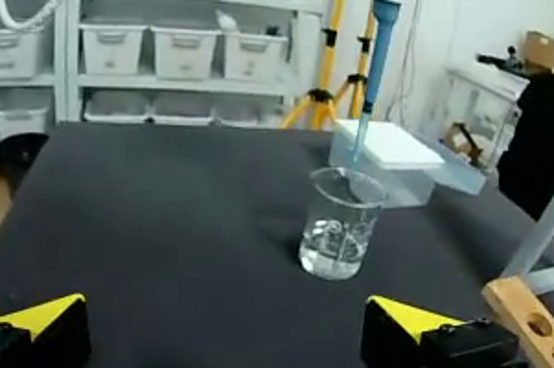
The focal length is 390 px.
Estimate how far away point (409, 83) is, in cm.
245.8
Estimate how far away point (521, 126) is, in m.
1.257
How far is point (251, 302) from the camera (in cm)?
29.3
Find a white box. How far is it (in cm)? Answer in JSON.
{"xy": [181, 48], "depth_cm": 161.2}
